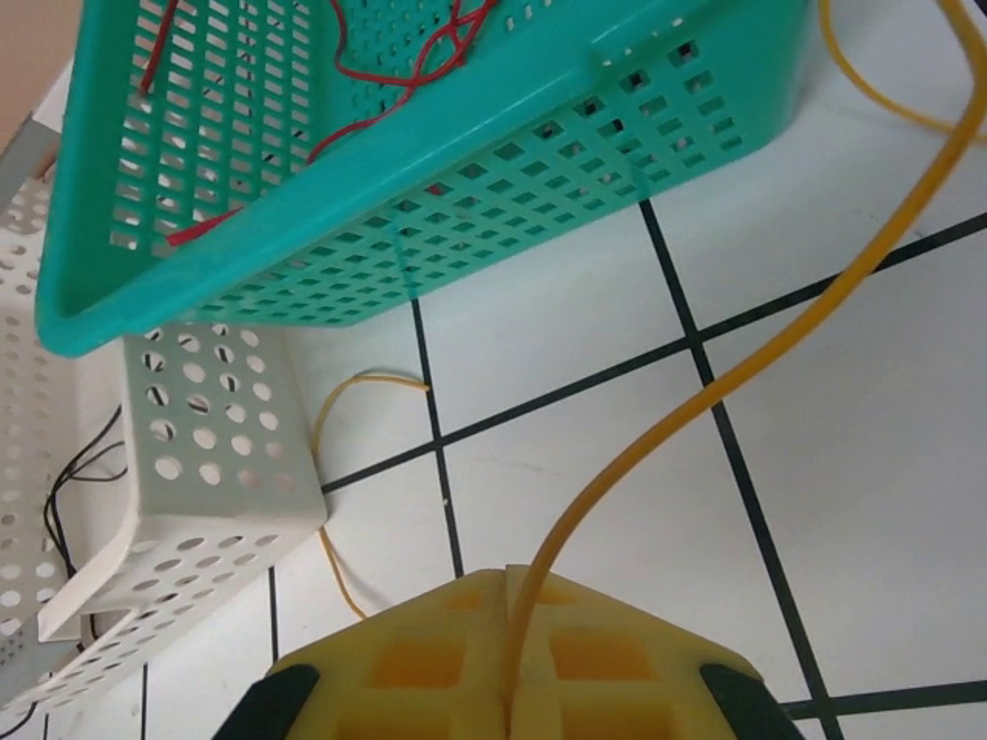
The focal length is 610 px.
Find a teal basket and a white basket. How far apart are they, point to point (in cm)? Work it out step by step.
Teal basket: pixel (557, 145), depth ≈ 14.5 cm
White basket: pixel (221, 497), depth ≈ 20.9 cm
Offset across the image ≈ 14.6 cm
Depth offset = 20.9 - 14.5 = 6.4 cm
Total distance = √(offset across the image² + depth offset²) = √(14.6² + 6.4²) = 15.9 cm
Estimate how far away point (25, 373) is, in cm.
39.5
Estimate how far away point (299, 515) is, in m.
0.238
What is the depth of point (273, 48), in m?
0.300
